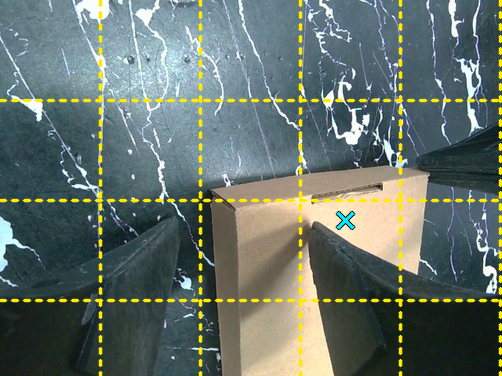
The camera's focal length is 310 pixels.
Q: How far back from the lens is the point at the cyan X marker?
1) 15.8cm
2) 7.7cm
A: 1) 15.8cm
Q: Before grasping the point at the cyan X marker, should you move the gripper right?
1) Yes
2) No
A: 1) Yes
